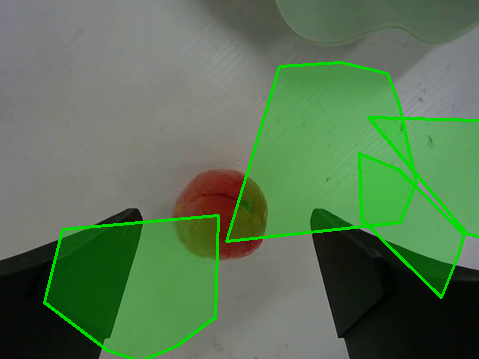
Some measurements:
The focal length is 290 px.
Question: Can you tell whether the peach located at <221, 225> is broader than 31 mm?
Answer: Yes

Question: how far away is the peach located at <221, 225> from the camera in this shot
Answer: 186 mm

